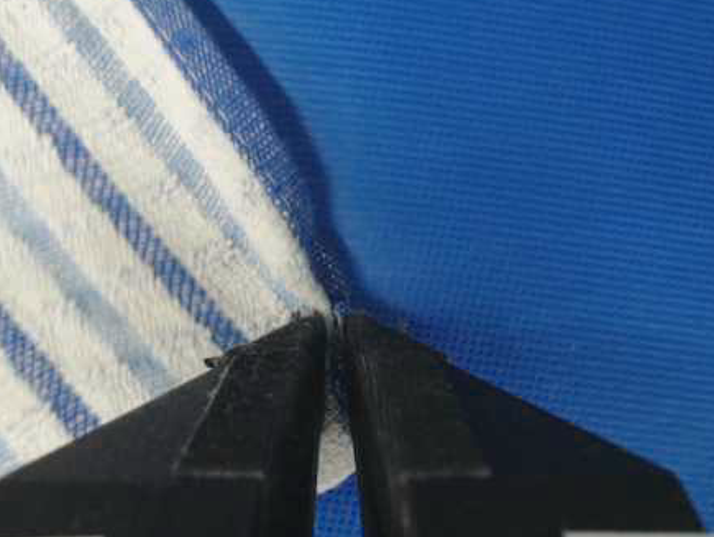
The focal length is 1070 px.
estimated 3D distance, the surface at 27,207 to the surface at 402,7 = 6.6 cm
depth to the surface at 212,286 = 17.5 cm
distance between the surface at 212,286 and the surface at 406,202 = 3.5 cm
dist the surface at 352,78 to the surface at 373,137 = 1.0 cm
the surface at 27,207 camera distance = 16.4 cm
camera-to-surface at 373,137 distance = 16.5 cm
the surface at 402,7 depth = 16.6 cm
the surface at 406,202 camera depth = 16.4 cm
